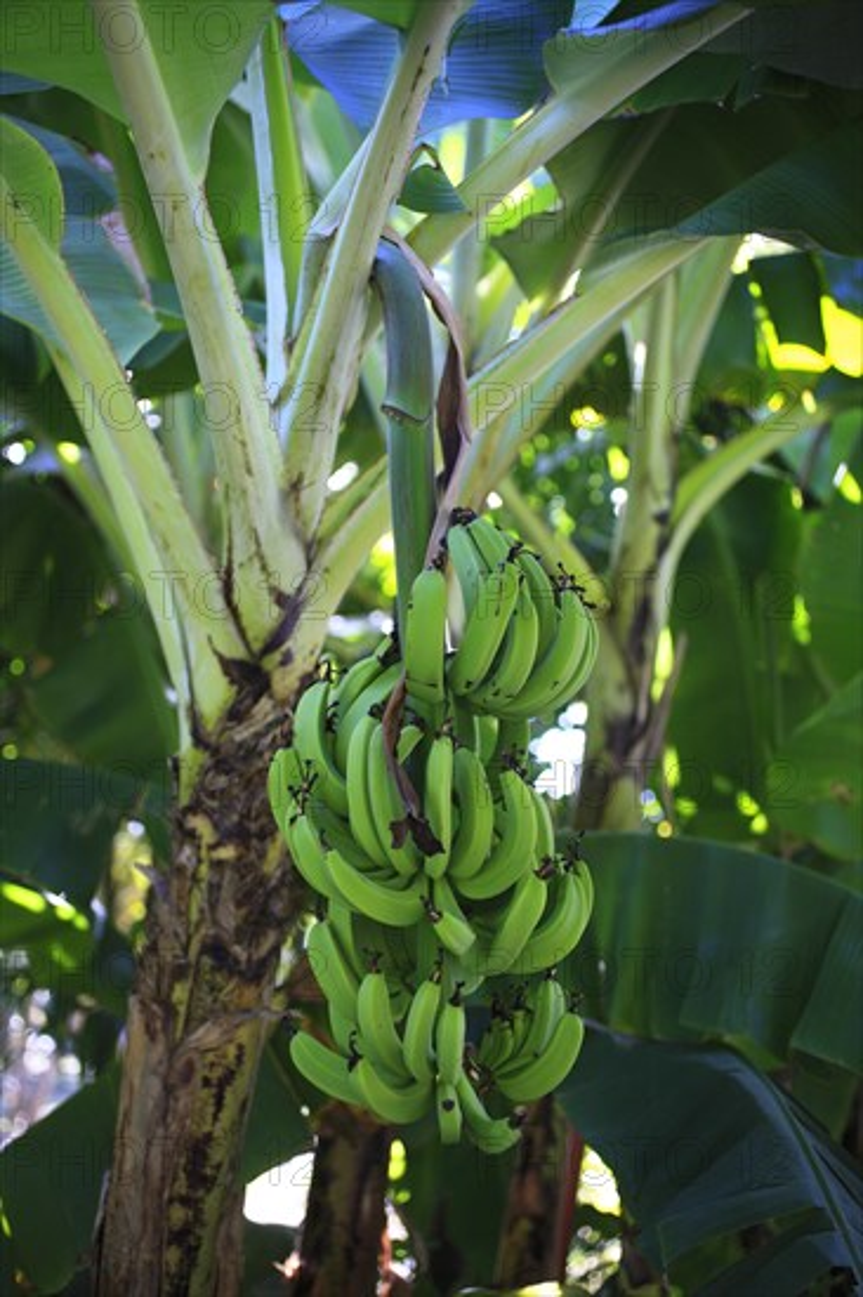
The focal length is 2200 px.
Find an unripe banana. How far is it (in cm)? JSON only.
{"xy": [439, 800], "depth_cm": 230.0}
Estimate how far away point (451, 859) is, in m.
2.375
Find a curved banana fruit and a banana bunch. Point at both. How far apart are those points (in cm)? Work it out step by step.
Curved banana fruit: pixel (387, 807), depth ≈ 233.3 cm
Banana bunch: pixel (439, 847), depth ≈ 230.9 cm
Difference across the image ≈ 6.8 cm
Depth difference = 233.3 - 230.9 = 2.4 cm
Total distance = √(difference across the image² + depth difference²) = √(6.8² + 2.4²) = 7.2 cm
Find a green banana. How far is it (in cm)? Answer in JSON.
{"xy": [364, 791], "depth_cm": 234.1}
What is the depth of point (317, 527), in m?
2.981
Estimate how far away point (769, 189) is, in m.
3.278
